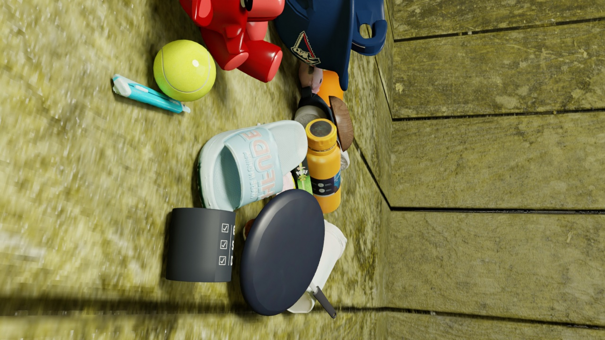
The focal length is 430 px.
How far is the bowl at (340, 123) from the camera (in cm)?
86.9
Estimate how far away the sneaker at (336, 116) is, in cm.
97.4
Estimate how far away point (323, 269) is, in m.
0.83
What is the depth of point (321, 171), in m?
0.87
